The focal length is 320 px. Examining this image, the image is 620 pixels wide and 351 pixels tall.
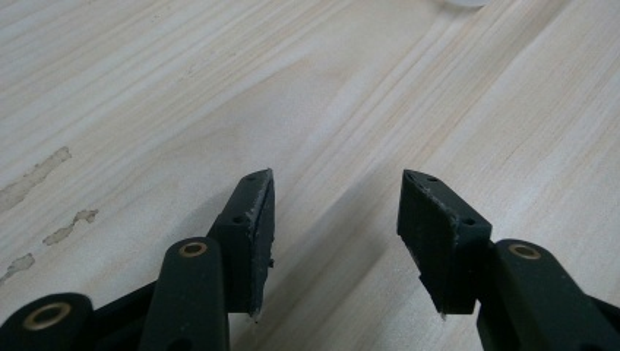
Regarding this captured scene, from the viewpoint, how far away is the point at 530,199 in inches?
4.97

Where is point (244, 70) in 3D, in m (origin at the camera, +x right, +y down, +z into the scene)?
(-0.027, -0.044, 0.135)

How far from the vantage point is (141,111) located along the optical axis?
0.125m

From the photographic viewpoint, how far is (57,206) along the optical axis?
111 millimetres

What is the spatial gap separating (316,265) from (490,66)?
0.400 feet

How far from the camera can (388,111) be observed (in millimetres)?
134

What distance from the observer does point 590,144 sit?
137 millimetres

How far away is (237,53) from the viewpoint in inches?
5.42

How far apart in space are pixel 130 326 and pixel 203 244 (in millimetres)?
20

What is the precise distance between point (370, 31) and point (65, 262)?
0.501 ft

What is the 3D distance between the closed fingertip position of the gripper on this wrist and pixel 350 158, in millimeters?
20

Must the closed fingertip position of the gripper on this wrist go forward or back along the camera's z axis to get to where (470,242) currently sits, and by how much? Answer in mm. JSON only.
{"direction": "back", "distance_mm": 51}

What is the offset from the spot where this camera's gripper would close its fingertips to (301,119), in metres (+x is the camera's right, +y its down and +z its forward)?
(-0.013, -0.029, 0.017)

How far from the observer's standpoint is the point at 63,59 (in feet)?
0.426

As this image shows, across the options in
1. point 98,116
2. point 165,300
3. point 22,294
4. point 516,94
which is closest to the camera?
point 165,300

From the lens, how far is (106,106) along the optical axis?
12.5cm

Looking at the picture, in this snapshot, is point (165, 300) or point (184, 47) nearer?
point (165, 300)

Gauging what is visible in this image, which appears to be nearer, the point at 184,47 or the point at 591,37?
the point at 184,47

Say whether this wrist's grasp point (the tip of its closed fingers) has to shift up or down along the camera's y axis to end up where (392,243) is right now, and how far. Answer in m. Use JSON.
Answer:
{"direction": "down", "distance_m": 0.018}

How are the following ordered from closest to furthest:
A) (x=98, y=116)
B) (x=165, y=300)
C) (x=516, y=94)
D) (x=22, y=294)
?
(x=165, y=300) → (x=22, y=294) → (x=98, y=116) → (x=516, y=94)

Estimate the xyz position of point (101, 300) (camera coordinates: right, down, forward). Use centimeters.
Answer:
(-6.7, 4.1, 10.2)

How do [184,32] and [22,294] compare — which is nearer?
[22,294]

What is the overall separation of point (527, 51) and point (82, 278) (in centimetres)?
20.9

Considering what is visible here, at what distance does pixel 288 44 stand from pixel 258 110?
3.6 centimetres

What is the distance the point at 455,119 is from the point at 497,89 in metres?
0.028

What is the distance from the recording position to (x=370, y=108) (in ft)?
0.440

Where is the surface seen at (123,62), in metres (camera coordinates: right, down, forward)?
(-0.077, -0.047, 0.131)
